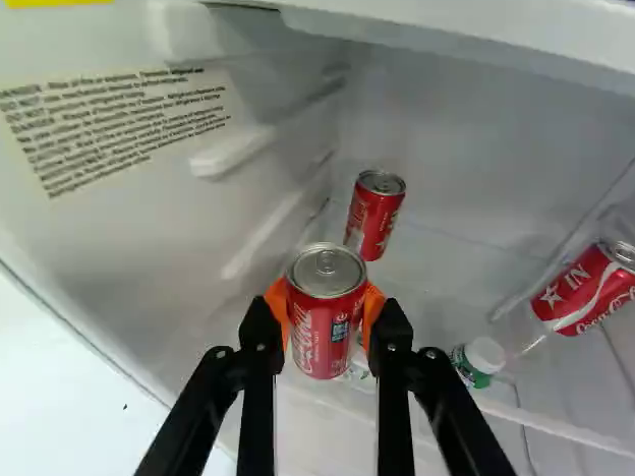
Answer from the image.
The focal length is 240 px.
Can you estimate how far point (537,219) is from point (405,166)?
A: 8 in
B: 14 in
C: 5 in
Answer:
A: 8 in
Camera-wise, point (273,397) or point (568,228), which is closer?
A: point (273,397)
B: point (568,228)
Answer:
A: point (273,397)
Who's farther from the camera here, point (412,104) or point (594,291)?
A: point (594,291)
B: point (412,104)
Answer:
B: point (412,104)
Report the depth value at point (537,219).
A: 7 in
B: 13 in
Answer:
B: 13 in
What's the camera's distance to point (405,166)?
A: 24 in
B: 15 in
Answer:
B: 15 in
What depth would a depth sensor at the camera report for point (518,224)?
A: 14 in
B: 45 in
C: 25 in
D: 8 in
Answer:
A: 14 in
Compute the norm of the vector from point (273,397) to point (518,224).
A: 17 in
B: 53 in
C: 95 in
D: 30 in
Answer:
A: 17 in
